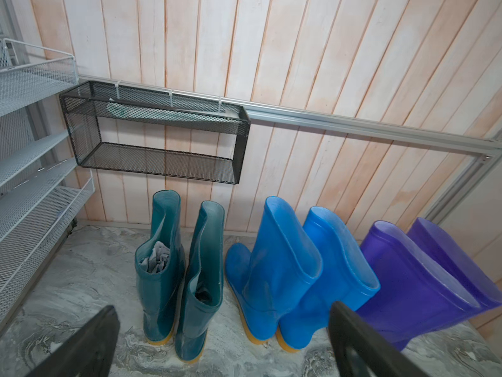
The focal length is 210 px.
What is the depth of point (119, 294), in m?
0.492
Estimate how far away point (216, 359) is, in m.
0.423
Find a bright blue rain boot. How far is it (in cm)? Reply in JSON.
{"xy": [272, 275], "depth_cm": 35.8}
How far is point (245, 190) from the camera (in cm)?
65.0
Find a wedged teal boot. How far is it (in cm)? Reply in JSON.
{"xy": [158, 286], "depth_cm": 27.7}
